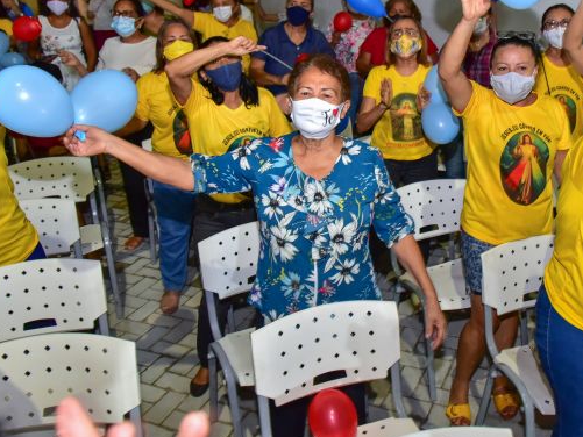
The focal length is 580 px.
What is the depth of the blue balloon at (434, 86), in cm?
330.9
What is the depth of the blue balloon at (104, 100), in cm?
223.2
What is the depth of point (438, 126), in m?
3.293
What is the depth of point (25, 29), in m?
5.395
